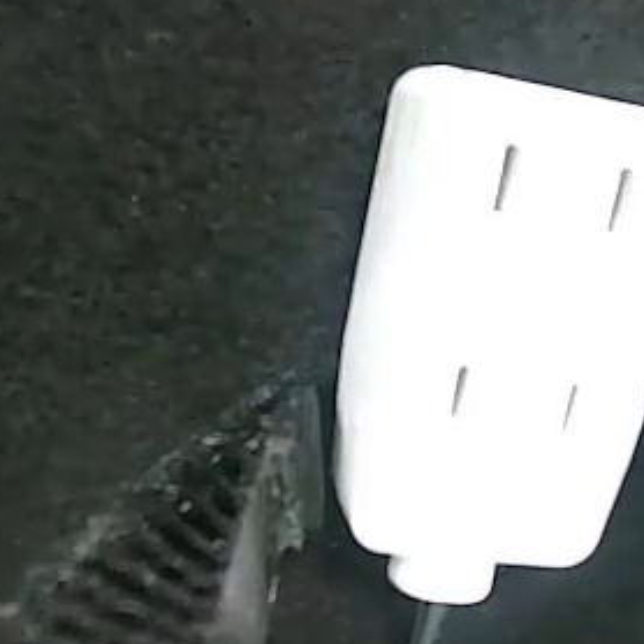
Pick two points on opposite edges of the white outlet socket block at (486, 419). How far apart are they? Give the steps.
Real size ≈ 5.5 cm
Opposite edges: (447, 603), (557, 89)
Size in the image = sqrt((557 - 447)^2 + (603 - 89)^2) = 526 px
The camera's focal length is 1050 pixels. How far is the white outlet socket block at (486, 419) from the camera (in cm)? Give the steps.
Distance = focal length * real size / size in the image = 1050 * 5.5 / 526 = 11.0 cm
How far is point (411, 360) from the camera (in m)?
0.104
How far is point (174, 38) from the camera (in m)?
0.114
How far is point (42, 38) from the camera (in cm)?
11.3
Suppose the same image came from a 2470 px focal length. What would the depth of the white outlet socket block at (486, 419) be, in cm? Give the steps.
Distance = focal length * real size / size in the image = 2470 * 5.5 / 526 = 25.8 cm
